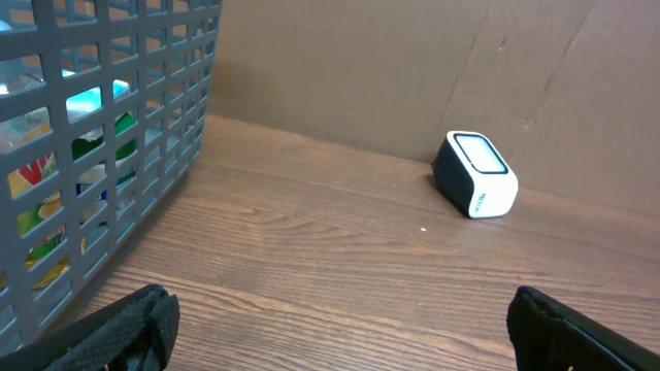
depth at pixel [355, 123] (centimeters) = 61.6
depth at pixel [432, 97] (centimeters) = 57.9
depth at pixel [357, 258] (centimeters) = 36.5
